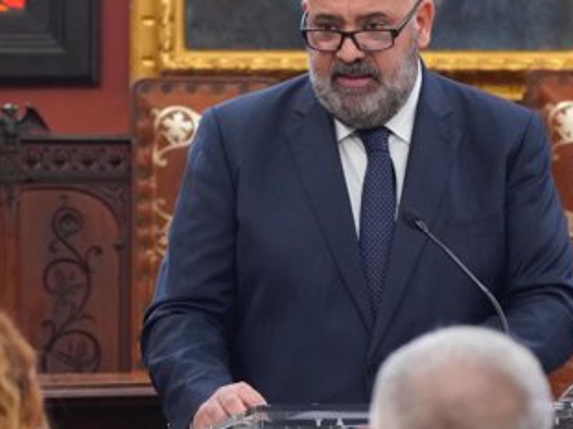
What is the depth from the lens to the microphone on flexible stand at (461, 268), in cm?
634.0
